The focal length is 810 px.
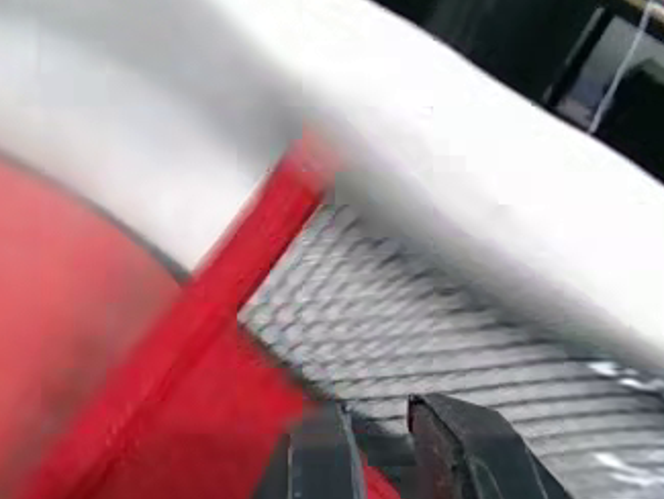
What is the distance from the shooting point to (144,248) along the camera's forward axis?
209 mm

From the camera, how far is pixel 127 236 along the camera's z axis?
21.4 cm

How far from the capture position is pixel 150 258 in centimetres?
21.0

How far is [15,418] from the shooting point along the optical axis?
0.163 meters

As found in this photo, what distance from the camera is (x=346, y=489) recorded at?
7.5cm

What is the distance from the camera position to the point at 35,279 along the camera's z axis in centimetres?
19.9
